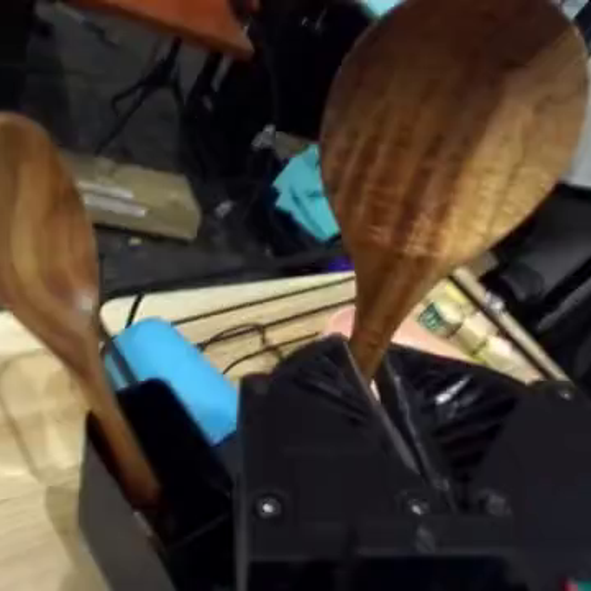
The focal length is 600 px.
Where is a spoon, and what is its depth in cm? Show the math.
Position in the image: (457, 107)
Edge pixels: (337, 74), (504, 234)
Size in pixels = sqrt((504 - 337)^2 + (234 - 74)^2) = 231 px
Real size: about 6.7 cm
Distance = focal length * real size / size in pixels = 600 * 6.7 / 231 = 17.4 cm
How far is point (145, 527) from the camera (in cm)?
25.0
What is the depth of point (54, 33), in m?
2.919
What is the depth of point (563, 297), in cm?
236.4
